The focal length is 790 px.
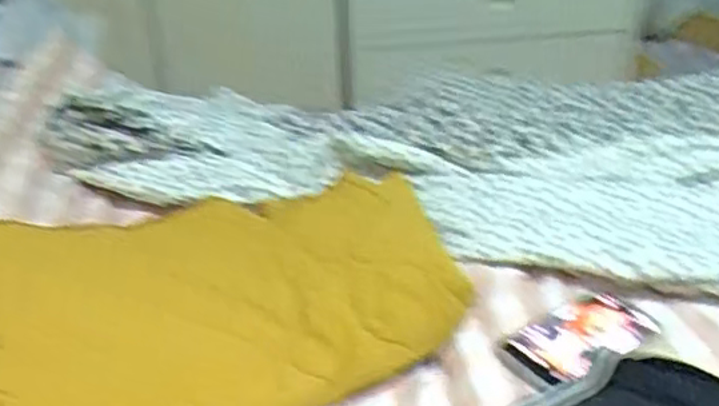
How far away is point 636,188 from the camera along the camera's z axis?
90.5 cm

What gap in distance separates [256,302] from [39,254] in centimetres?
19.9

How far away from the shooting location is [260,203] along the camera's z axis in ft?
3.08

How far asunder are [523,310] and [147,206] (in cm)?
46.3

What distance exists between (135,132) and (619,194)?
58.3 cm

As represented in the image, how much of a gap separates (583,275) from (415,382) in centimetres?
23.3

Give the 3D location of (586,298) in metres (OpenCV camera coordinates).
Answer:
(0.236, 0.099, 0.809)

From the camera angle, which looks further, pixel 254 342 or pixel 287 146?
pixel 287 146

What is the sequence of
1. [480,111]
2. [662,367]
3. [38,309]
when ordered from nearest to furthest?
[662,367] → [38,309] → [480,111]

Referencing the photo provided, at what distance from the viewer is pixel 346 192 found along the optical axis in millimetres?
871

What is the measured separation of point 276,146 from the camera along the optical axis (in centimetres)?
101.3

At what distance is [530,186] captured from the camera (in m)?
0.90

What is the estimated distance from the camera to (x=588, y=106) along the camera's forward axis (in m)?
1.22

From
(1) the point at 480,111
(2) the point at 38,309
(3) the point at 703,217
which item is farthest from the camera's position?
(1) the point at 480,111

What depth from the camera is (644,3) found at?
2580 mm

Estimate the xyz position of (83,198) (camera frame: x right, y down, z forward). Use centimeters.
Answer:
(-32.3, -0.5, 96.1)

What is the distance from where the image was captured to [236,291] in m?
0.73

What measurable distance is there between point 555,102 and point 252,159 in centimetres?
49.9

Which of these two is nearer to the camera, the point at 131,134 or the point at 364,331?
the point at 364,331

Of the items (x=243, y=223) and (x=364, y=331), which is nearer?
(x=364, y=331)

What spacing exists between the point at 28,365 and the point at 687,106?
101.8 cm

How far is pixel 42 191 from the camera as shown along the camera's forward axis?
0.90 meters

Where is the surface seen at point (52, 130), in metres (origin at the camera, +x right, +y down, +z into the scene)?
(-0.352, -0.083, 0.948)
